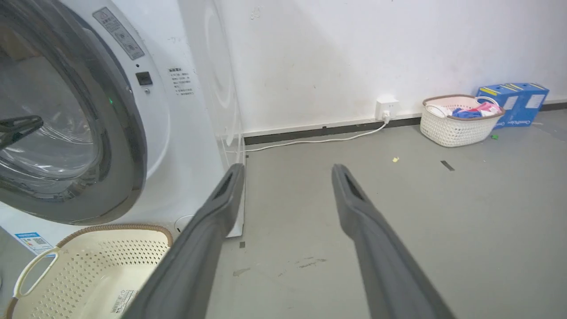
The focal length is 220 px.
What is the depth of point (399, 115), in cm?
109.1
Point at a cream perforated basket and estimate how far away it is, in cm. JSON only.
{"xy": [453, 132], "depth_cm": 91.5}
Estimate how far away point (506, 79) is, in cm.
103.7
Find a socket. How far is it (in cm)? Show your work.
Position in the image: (386, 103)
Edge pixels: (375, 108), (399, 108)
Span in the image = 399 - 375 = 24 px
Physical span ~ 11.9 cm
Distance = focal length * physical span / span in the image = 220 * 11.9 / 24 = 109.1 cm
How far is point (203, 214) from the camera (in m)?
0.082
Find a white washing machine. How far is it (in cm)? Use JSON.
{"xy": [134, 81], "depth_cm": 37.6}
